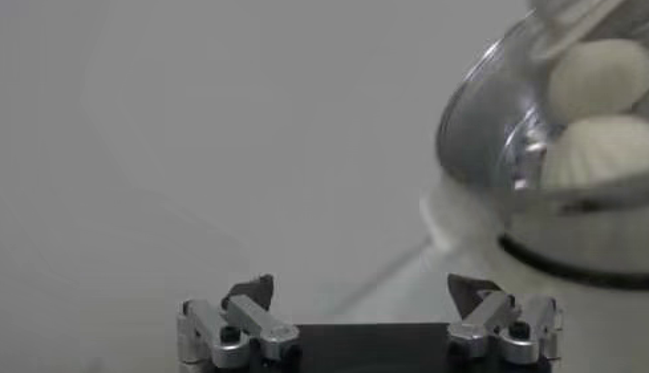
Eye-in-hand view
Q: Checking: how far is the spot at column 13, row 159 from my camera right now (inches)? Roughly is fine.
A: around 23 inches
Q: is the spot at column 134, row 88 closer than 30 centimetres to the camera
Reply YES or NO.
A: NO
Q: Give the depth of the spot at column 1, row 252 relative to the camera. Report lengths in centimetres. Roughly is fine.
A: around 63 centimetres
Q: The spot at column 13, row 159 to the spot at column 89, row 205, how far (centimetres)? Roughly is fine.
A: around 11 centimetres
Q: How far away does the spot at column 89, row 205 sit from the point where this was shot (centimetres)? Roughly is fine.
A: around 61 centimetres
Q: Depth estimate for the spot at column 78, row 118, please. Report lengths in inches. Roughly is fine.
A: around 22 inches
